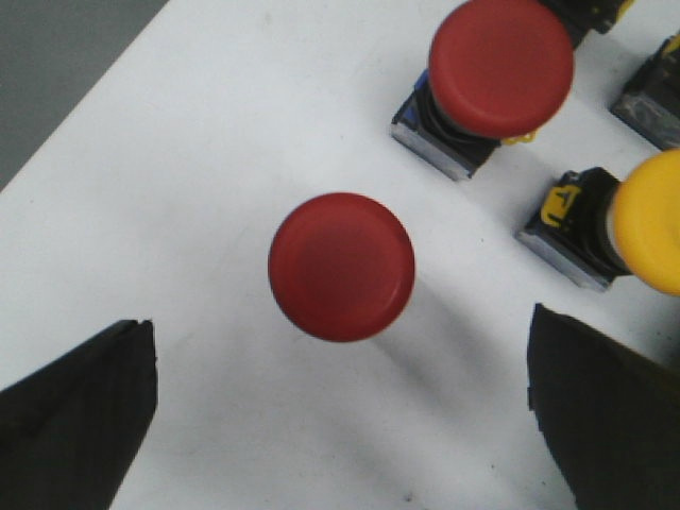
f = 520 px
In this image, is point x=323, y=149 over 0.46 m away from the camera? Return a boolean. false
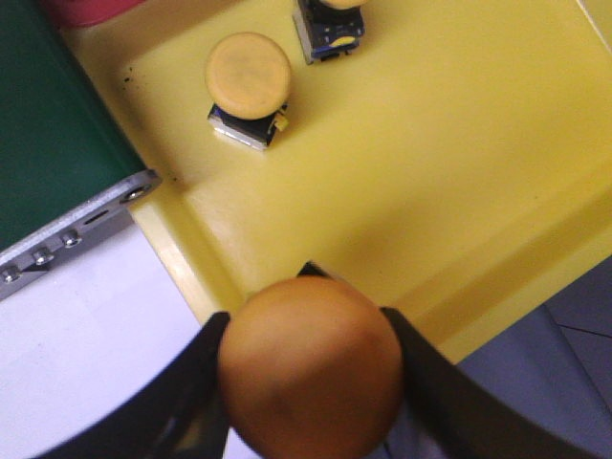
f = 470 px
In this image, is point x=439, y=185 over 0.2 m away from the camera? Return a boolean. true
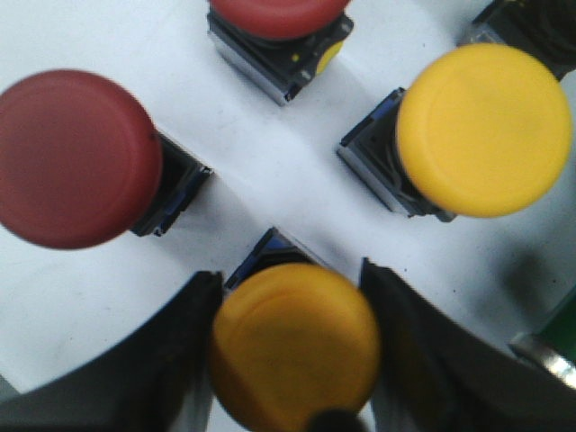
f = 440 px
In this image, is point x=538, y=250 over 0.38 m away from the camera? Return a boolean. false
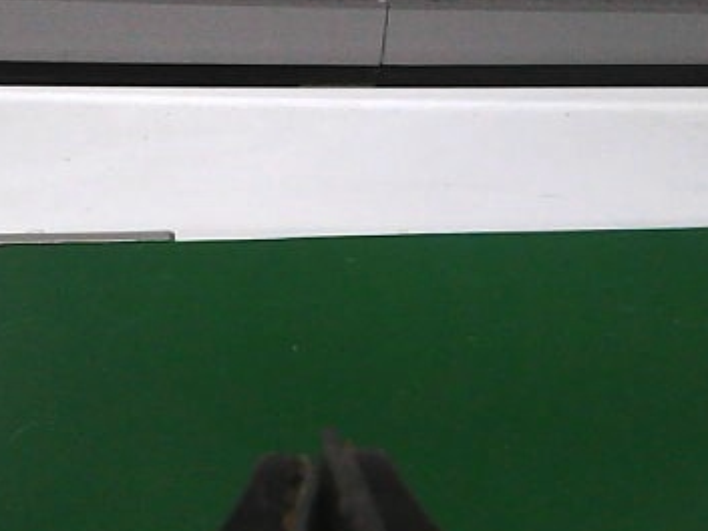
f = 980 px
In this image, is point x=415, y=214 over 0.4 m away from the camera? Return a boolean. true
